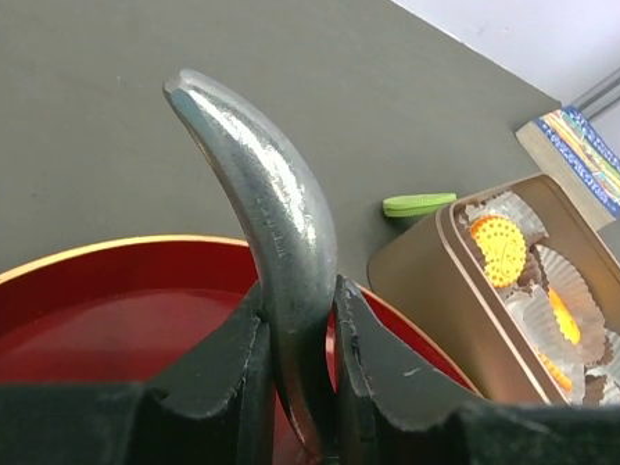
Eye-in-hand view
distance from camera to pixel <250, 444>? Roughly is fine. Approximately 7 centimetres.
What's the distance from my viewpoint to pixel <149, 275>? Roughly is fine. Approximately 20 centimetres.
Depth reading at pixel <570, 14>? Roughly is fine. Approximately 65 centimetres.
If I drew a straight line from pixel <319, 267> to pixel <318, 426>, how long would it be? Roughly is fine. Approximately 4 centimetres.
